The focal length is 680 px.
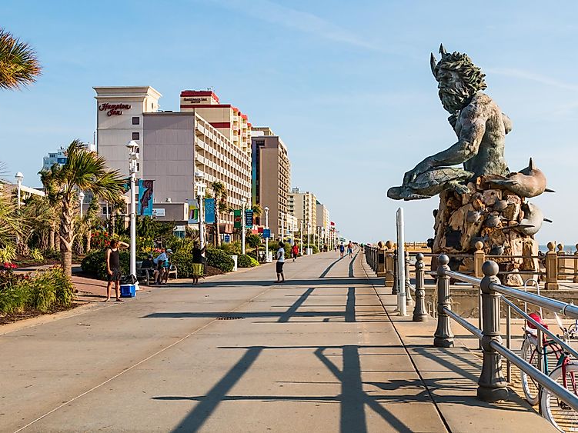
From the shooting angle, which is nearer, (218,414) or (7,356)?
(218,414)

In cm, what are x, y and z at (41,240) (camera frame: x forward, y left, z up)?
(4295, 1571, -151)

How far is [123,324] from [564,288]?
42.3ft

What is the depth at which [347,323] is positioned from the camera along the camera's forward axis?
13.3 m

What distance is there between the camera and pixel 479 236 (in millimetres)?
23617

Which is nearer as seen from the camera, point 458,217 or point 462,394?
point 462,394

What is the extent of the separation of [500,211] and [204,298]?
10.8 meters

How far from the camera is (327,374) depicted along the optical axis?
794 cm

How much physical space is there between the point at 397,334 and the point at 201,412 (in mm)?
5974

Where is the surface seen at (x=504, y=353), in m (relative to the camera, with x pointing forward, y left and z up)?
(5.80, -1.84, -1.17)

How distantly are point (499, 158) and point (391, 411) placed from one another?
65.6ft

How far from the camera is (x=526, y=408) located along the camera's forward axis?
20.1ft

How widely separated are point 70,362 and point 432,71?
20018 mm

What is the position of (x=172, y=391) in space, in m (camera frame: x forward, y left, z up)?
(7.02, 1.20, -1.82)

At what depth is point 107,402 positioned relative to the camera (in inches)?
258

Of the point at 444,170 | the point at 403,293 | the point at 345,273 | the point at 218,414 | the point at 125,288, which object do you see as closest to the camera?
the point at 218,414

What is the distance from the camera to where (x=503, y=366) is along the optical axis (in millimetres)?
8988

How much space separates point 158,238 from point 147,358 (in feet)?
106

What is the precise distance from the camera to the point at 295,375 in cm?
786

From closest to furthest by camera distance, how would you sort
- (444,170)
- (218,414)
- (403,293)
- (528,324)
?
1. (218,414)
2. (528,324)
3. (403,293)
4. (444,170)

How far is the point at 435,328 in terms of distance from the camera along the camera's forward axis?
1239 cm

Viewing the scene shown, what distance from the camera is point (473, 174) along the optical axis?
24492mm

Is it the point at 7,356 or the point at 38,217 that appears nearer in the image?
the point at 7,356
